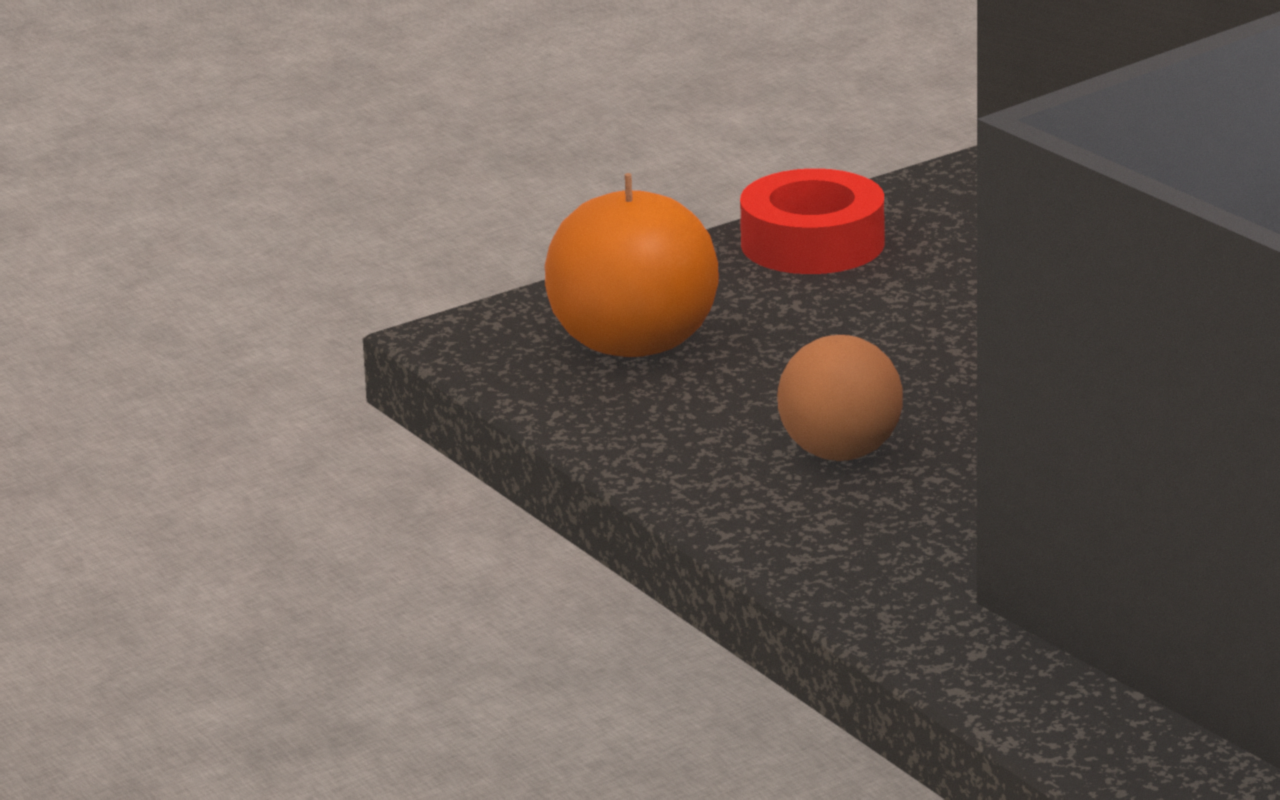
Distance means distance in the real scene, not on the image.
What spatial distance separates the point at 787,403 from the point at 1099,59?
4.264 feet

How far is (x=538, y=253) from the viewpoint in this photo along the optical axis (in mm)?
3849

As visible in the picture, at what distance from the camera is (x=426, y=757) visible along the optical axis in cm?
314.8

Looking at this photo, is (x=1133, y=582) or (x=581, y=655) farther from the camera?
(x=581, y=655)

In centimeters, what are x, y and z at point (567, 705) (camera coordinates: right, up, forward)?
(-4.8, -20.4, 320.3)

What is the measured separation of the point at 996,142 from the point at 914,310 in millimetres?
281

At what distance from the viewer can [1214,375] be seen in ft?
4.659

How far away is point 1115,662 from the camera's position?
4.922ft

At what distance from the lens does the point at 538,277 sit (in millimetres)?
3809

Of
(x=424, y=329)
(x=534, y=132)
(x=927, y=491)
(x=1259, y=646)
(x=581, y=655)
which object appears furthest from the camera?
(x=534, y=132)

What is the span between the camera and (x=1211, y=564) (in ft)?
4.750

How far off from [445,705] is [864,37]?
3.934 ft

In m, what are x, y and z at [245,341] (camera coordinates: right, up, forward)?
(-0.306, 0.045, 3.720)

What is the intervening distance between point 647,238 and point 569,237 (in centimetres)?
2.9

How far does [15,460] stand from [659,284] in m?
1.924

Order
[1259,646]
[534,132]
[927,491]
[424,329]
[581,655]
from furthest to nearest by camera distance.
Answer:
[534,132] → [581,655] → [424,329] → [927,491] → [1259,646]

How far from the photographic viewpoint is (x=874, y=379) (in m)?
1.620

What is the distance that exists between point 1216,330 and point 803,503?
0.782 feet

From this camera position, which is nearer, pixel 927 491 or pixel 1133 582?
pixel 1133 582

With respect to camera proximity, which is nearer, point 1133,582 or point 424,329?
point 1133,582

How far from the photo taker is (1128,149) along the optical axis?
1508 mm

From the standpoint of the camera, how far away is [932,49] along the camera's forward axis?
4.206 metres

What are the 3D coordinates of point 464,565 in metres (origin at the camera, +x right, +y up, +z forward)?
(-0.124, -0.117, 3.383)
